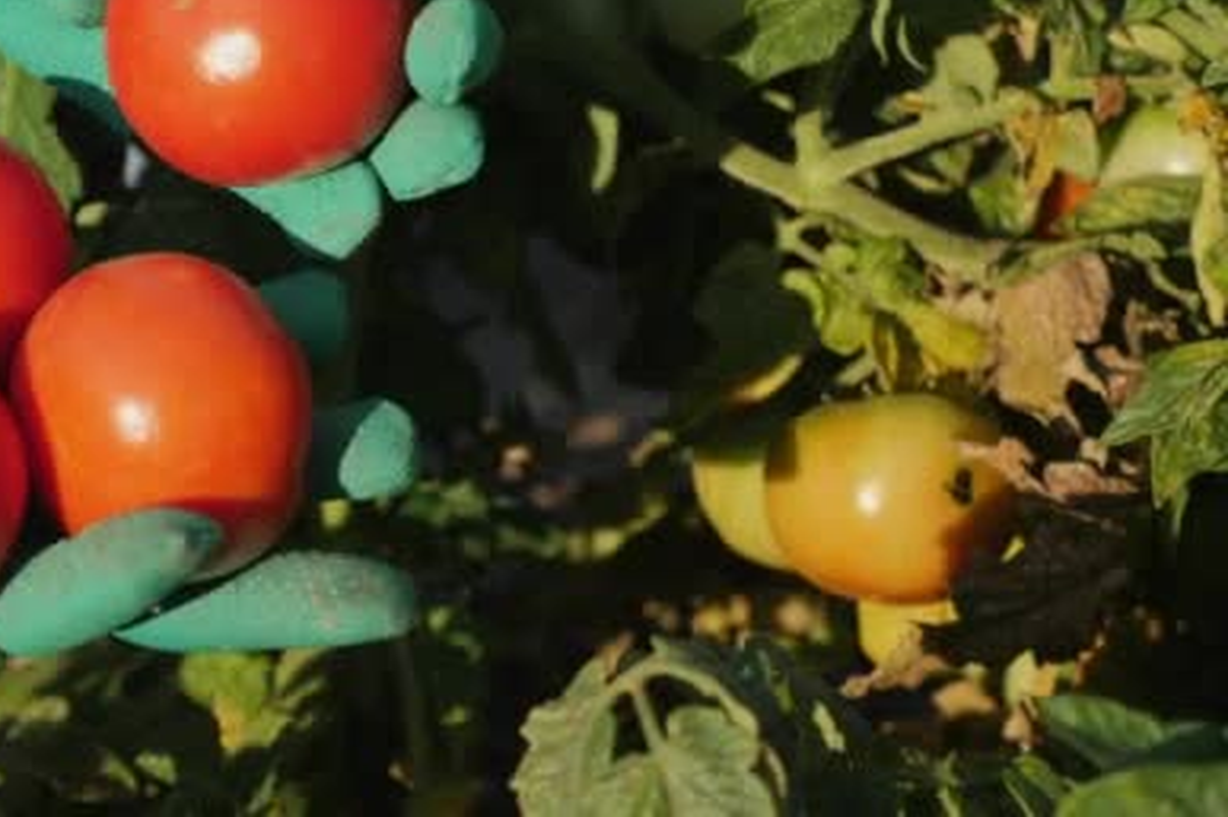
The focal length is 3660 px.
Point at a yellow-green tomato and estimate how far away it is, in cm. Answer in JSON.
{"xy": [886, 497], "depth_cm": 87.6}
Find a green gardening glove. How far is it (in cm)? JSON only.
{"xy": [42, 605], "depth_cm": 74.5}
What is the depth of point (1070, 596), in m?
0.834
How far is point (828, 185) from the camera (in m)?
0.899
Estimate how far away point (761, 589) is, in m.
1.056
